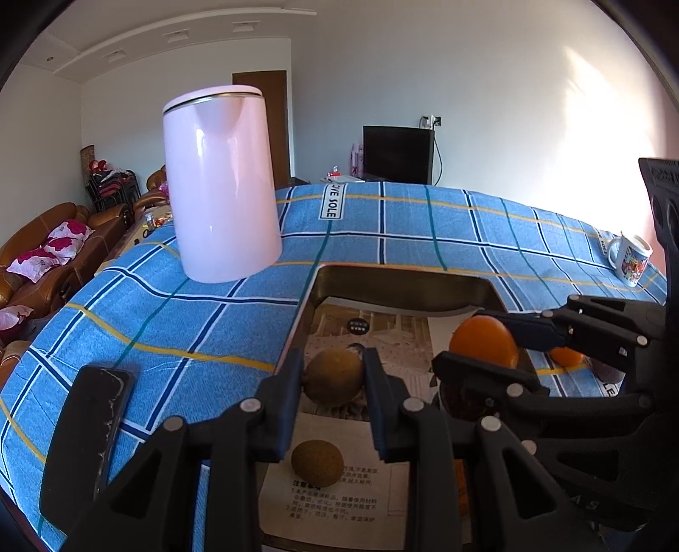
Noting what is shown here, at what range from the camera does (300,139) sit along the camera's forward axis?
3.56 metres

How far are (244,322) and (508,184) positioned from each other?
1.50 meters

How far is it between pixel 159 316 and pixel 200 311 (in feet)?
0.16

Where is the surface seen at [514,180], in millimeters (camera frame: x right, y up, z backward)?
(988, 598, -1055)

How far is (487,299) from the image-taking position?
190 millimetres

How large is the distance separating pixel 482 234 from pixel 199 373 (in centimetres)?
41.3

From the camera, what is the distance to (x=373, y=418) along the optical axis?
3.26 inches

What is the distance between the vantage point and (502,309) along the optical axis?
0.537 feet

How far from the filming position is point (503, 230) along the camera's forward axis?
357mm

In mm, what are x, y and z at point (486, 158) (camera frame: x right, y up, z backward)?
(897, 767, -1163)

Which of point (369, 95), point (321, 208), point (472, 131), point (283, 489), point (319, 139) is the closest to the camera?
point (283, 489)

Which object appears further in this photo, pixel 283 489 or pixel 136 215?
pixel 136 215

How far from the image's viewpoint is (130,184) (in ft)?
8.55

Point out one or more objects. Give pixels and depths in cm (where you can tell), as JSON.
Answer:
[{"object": "mug", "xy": [630, 257]}, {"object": "paper-lined metal tray", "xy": [403, 283], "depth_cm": 21.3}, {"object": "tall pink kettle", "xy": [221, 183], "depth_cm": 22.9}, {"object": "black phone", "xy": [85, 429]}, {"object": "brown kiwi", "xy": [333, 376], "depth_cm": 10.3}]

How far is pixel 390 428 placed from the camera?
2.77 inches

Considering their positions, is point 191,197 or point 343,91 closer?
point 191,197

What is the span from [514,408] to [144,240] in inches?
17.70

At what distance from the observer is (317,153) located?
3.17 meters
